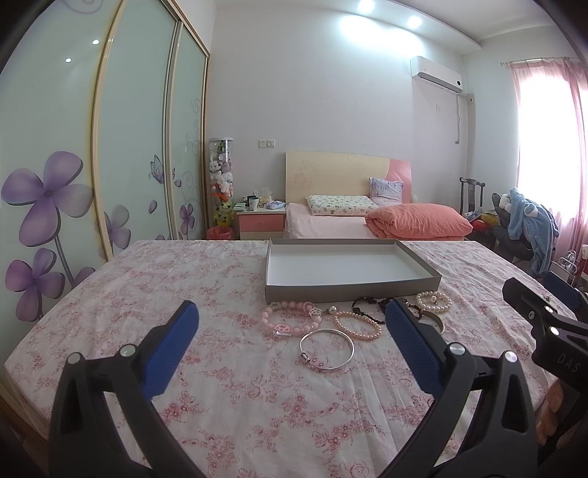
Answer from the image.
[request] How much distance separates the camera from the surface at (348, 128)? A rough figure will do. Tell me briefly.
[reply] I'd say 2.2 meters.
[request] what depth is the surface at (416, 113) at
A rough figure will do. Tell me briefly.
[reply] Close to 2.2 meters.
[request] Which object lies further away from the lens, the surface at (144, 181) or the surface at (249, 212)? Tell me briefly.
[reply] The surface at (249, 212) lies farther out.
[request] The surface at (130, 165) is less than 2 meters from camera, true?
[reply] yep
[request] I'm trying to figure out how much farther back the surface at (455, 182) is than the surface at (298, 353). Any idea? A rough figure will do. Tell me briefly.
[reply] Estimated 2.3 meters.
